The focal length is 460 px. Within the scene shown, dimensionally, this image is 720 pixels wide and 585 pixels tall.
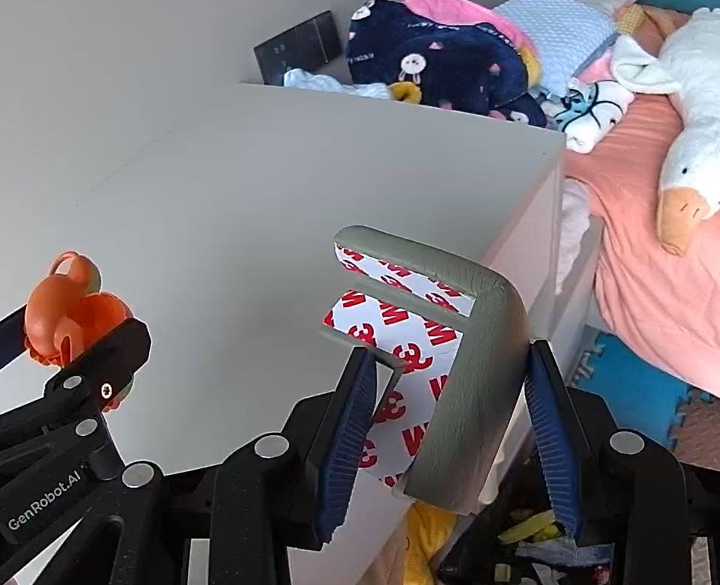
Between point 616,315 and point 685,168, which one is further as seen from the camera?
point 616,315

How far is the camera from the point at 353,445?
0.10m

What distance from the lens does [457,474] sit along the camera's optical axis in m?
0.10

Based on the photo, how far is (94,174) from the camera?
0.52m

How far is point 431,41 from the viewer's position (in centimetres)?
60.2

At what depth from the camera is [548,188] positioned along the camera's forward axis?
0.36 metres

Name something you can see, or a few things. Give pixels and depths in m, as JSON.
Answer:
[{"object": "grey foam corner guard", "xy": [473, 354], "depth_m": 0.102}, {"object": "dark trash bag", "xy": [526, 571], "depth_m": 0.706}]

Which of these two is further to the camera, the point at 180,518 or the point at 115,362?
the point at 115,362

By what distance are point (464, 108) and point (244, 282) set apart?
1.343 ft

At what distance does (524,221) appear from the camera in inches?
13.26

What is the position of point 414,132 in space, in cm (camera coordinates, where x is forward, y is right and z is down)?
(41.5, 4.9, -15.0)

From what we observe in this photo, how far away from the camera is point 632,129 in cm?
75.7

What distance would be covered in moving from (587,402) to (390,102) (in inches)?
17.51

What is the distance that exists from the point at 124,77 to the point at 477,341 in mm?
594

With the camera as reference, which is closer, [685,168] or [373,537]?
[373,537]

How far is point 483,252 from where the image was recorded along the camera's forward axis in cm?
29.8

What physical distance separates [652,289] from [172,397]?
78.2 cm

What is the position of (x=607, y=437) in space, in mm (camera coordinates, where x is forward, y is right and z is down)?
(73, 44, 28)
